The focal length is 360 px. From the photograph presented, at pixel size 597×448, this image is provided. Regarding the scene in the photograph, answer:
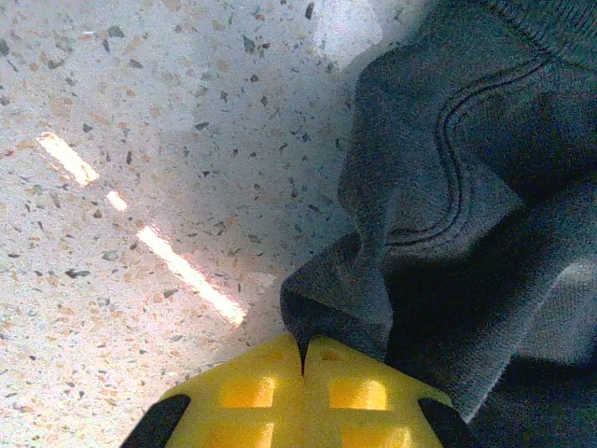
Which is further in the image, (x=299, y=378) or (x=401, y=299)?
(x=401, y=299)

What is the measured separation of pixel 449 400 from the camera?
62 millimetres

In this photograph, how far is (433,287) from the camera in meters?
0.10

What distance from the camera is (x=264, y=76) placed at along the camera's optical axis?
0.09 m

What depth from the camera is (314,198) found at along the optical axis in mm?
102

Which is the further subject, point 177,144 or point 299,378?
point 177,144

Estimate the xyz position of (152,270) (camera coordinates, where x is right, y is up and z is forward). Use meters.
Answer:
(-0.043, -0.014, 0.106)

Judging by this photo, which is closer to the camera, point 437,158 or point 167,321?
point 437,158

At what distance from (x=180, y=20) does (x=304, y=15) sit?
28 mm

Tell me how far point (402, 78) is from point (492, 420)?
11.4 cm

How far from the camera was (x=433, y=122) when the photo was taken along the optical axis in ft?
0.28

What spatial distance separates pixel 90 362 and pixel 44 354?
0.046 feet

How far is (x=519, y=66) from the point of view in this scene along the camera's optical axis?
0.09m

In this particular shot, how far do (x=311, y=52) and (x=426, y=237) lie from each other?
0.170 ft

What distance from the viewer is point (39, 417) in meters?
0.12

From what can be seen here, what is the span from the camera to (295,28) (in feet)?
0.28

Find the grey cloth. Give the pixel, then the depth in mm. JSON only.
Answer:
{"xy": [373, 281], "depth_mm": 82}

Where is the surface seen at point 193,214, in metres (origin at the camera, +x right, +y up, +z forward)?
(-0.029, 0.003, 0.100)
